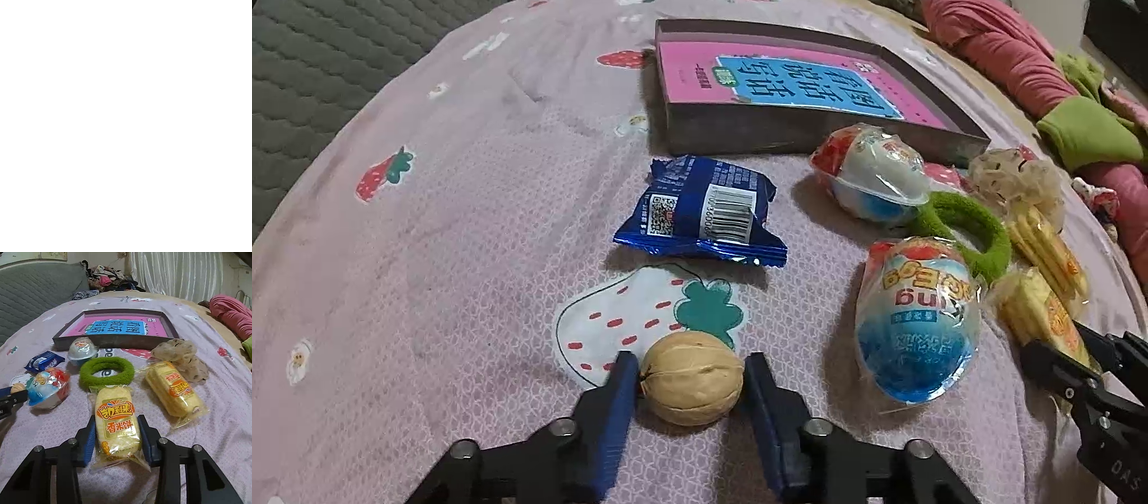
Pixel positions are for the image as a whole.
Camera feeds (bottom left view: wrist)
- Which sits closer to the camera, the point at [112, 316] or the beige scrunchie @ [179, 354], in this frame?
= beige scrunchie @ [179, 354]
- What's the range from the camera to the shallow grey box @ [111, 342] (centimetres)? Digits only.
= 24.8
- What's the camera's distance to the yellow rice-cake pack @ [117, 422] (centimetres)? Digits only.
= 9.9
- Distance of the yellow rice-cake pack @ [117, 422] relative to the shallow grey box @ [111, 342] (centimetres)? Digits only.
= 19.1
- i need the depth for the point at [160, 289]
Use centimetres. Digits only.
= 183.6
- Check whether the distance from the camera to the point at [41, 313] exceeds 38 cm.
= Yes
